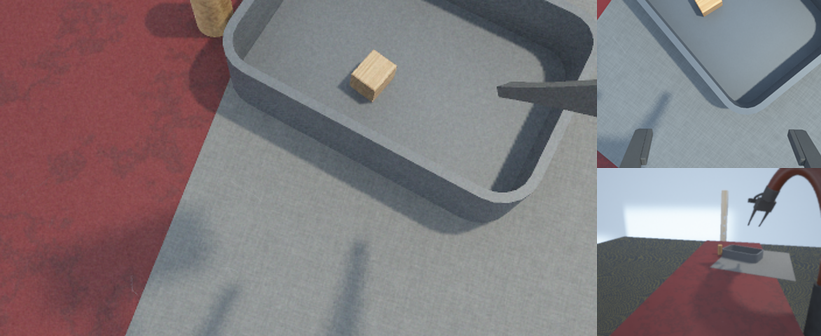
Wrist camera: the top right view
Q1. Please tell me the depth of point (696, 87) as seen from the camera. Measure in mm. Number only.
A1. 362

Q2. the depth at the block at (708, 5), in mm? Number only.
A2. 332

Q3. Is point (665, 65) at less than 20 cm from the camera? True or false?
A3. False.

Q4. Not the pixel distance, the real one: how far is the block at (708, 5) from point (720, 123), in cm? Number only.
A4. 15.5

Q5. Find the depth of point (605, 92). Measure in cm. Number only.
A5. 37.2

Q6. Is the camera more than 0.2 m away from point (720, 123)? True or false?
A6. True.

